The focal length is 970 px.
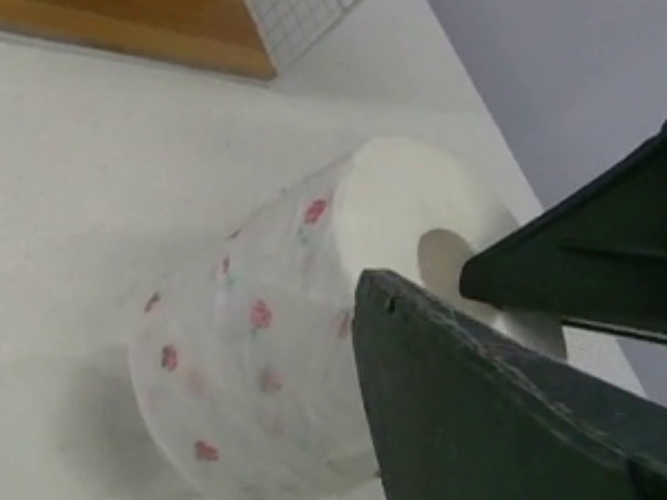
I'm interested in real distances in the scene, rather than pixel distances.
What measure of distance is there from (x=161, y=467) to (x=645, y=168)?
9.46 inches

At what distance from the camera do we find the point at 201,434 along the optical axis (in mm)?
350

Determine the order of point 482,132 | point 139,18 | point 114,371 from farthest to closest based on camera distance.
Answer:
point 482,132
point 139,18
point 114,371

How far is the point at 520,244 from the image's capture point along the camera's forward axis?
0.345 meters

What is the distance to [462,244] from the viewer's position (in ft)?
1.164

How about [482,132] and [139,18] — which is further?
[482,132]

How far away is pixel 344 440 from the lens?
0.324m

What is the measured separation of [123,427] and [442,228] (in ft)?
0.597

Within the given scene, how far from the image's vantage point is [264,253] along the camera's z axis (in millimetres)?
327

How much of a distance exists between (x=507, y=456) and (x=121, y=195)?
433 mm

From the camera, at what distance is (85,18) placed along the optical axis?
21.41 inches

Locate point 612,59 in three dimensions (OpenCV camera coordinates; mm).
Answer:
(225, -161, 871)

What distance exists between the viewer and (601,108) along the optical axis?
875 mm

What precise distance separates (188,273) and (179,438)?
0.060 meters

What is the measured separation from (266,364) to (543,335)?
96 millimetres

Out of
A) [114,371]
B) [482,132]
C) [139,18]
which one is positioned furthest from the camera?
[482,132]

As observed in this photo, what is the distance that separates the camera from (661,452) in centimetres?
8.8

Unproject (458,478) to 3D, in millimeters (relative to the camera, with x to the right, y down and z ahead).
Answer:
(13, 25, 113)

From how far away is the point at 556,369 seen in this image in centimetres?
11.2

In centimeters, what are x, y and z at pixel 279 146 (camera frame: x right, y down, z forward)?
(-3.7, -6.8, 63.8)

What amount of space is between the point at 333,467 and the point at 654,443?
0.254 m
